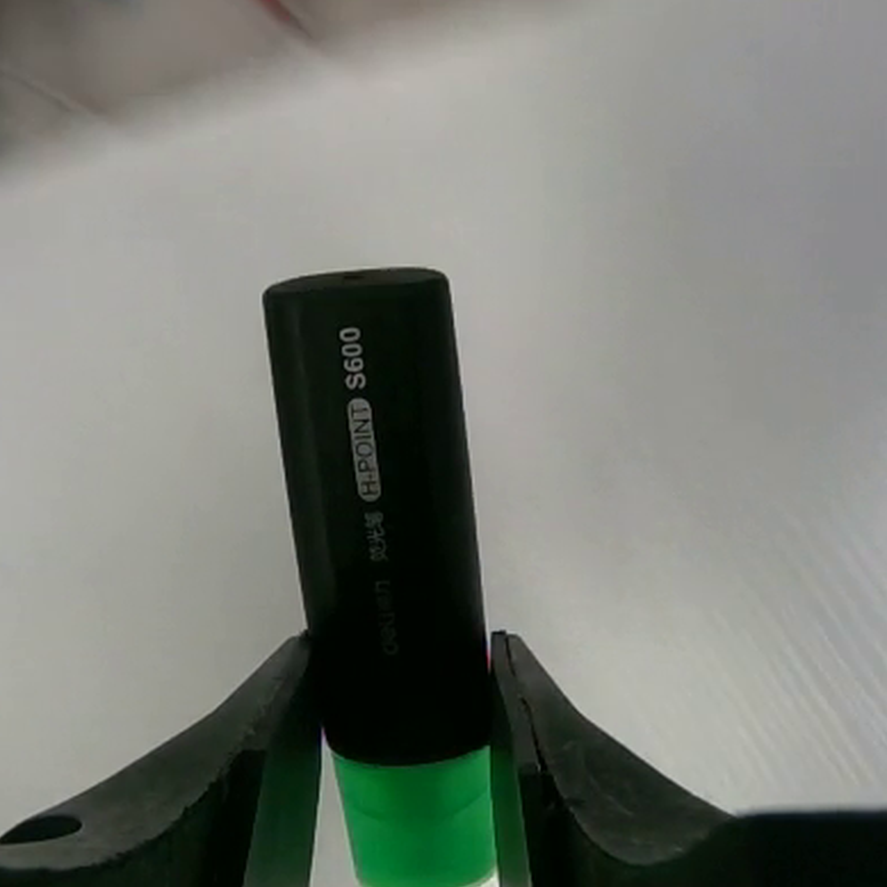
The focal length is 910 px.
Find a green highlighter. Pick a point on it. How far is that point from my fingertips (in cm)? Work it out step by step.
Where the fingertips would meet: pixel (408, 654), depth ≈ 14.9 cm
Green highlighter: pixel (361, 343), depth ≈ 11.6 cm
Forward = object depth − fingertip depth = 11.6 − 14.9 = -3.3 cm
Right of the fingertips ≈ -0.5 cm
Down from the fingertips ≈ -4.4 cm
Distance = √(forward² + right² + down²) = √((-3.3)² + (-0.5)² + (-4.4)²) = 5.5 cm
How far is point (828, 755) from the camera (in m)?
0.22
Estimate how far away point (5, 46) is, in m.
0.24
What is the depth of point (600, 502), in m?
0.23
